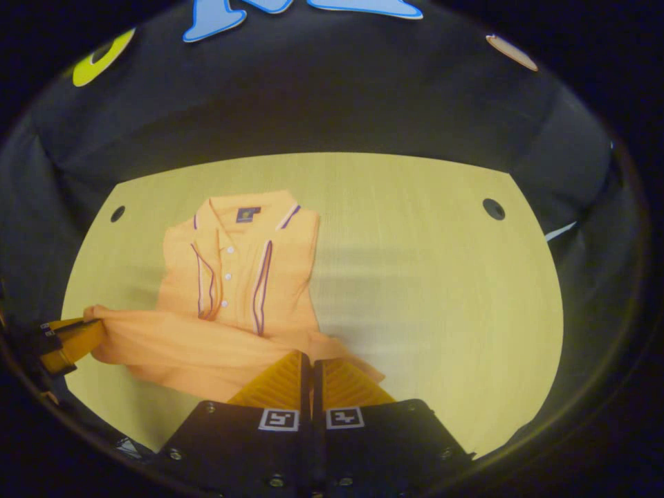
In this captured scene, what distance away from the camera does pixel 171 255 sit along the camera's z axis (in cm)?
29.3

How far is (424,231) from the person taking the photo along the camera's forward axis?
0.333 m

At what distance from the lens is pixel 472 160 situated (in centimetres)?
42.2

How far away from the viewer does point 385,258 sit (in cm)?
30.7

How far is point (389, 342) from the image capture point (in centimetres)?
24.1

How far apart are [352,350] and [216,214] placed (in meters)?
0.320

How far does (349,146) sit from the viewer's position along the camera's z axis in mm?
429

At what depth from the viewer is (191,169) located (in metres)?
0.441

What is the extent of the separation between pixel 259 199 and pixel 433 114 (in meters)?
0.380

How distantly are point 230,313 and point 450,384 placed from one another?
30.9cm

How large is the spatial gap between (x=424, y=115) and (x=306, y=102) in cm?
22.0

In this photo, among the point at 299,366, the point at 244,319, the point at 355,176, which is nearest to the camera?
the point at 299,366

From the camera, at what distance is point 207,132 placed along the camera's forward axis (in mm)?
352

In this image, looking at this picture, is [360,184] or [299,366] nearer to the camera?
[299,366]

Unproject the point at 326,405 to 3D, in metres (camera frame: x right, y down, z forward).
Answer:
(0.000, 0.078, 0.075)

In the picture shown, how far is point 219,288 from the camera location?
0.876 ft

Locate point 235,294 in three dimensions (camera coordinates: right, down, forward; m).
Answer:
(-0.127, 0.069, 0.267)

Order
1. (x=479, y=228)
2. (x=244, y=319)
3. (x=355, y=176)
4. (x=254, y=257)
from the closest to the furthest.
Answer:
(x=244, y=319)
(x=254, y=257)
(x=479, y=228)
(x=355, y=176)

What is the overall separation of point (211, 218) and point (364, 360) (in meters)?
0.336

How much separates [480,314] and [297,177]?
412 millimetres

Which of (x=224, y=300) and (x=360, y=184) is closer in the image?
(x=224, y=300)

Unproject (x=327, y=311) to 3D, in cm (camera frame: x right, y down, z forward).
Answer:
(-0.5, 8.8, 26.5)

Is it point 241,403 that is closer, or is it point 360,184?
point 241,403
